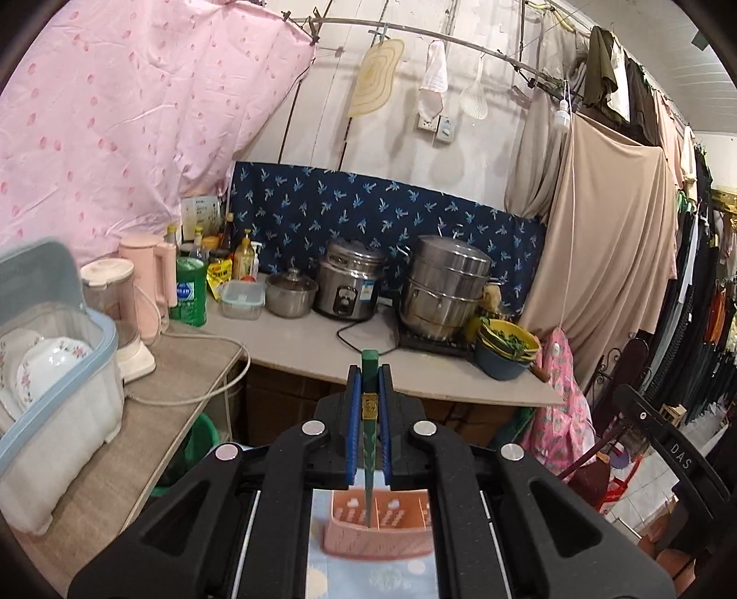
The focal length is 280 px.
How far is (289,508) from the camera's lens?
0.048 meters

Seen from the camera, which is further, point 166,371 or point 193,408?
point 166,371

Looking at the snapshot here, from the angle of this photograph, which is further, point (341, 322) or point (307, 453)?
point (341, 322)

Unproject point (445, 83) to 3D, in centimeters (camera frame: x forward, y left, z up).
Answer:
(83.0, -29.2, 82.9)

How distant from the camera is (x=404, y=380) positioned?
2.547ft

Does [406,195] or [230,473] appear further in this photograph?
[406,195]

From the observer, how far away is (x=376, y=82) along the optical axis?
0.845 metres

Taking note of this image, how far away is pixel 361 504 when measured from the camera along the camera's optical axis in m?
0.327

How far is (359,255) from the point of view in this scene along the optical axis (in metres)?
0.954

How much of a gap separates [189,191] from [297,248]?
1.800ft

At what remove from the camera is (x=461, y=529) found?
0.042 metres

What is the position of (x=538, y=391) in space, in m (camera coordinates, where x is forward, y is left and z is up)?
(0.844, -0.603, -0.331)

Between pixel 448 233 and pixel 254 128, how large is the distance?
0.972m

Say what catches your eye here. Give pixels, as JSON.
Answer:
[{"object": "green chopstick", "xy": [369, 456]}, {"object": "dotted tablecloth", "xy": [369, 576]}]

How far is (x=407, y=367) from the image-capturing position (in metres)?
0.841

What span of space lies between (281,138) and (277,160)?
0.111 metres

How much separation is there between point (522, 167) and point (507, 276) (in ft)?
1.812

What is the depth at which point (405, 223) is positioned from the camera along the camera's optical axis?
1164mm
